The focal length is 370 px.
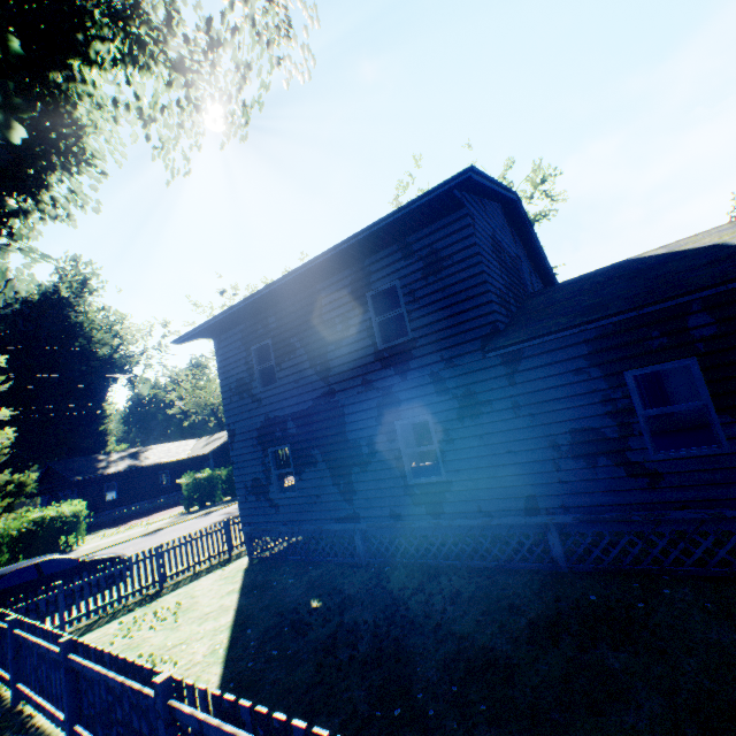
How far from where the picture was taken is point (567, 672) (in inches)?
186

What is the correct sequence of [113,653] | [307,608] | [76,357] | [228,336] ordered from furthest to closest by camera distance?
[76,357], [228,336], [307,608], [113,653]

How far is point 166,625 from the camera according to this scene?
8.83 m

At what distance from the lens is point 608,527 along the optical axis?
22.8ft

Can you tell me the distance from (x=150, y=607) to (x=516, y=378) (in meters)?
11.5

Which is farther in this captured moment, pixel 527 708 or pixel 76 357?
pixel 76 357

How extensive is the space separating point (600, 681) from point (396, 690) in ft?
8.50

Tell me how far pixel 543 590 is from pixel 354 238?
8210 millimetres

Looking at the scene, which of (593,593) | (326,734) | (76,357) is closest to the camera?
(326,734)

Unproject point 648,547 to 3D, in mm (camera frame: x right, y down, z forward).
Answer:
(5023, 3229, 6602)

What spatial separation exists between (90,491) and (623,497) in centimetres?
4135

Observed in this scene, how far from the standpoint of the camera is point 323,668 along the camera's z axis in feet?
19.3

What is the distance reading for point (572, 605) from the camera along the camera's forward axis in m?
6.12

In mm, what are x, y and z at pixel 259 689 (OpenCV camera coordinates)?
(-1687, 4988, 5711)

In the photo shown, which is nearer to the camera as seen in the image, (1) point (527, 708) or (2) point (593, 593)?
(1) point (527, 708)

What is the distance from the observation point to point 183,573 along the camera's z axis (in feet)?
40.6

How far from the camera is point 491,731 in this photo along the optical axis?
4.11 meters

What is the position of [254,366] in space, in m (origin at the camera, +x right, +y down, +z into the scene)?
(-3.88, -0.06, 12.59)

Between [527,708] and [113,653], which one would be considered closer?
[527,708]

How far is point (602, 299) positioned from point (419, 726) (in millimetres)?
7252

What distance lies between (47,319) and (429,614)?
180ft

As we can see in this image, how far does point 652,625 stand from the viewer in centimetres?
525

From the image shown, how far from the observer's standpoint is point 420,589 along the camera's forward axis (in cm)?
784
